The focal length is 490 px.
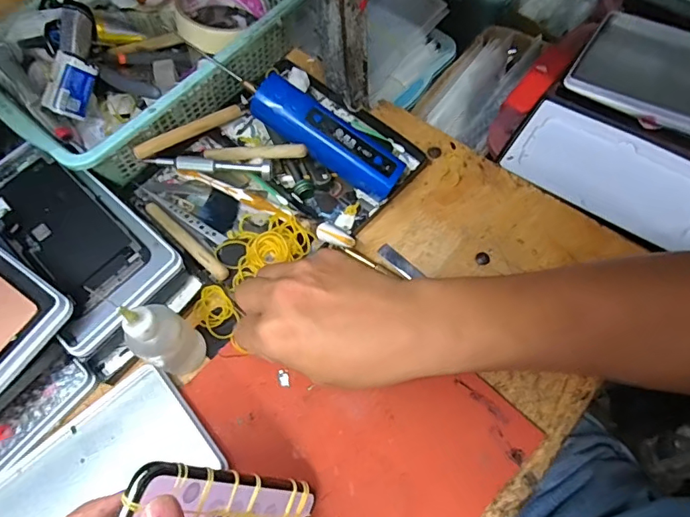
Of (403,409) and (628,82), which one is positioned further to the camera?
(628,82)

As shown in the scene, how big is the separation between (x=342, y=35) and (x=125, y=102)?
202 millimetres

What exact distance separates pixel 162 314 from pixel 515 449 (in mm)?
250

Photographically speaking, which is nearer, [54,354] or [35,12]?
[54,354]

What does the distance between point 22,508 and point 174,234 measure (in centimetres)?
21.9

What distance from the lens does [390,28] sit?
1.942ft

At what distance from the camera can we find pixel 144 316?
30.0 cm

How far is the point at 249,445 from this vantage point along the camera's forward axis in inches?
13.47

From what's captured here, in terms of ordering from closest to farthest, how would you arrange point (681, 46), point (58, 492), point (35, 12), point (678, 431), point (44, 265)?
point (58, 492), point (44, 265), point (35, 12), point (681, 46), point (678, 431)

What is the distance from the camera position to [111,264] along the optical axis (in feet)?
1.23

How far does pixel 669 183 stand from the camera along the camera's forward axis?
0.43 m

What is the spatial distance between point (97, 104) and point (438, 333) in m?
0.37

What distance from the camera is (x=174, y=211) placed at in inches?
16.14

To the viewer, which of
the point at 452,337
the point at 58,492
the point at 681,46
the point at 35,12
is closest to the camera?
the point at 452,337

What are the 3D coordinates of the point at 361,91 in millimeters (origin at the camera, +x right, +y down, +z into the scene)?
(15, -155, 457)

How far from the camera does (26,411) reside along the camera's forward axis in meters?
0.35

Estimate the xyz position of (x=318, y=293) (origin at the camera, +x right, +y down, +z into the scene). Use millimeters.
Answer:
(-16, 21, 295)

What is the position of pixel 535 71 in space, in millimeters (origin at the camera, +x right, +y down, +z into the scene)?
(191, -187, 497)

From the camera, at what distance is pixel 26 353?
0.32 metres

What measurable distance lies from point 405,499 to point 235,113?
34.0 centimetres

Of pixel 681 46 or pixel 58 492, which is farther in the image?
pixel 681 46

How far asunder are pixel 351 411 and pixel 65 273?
0.787ft

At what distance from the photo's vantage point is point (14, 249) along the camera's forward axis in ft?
1.24
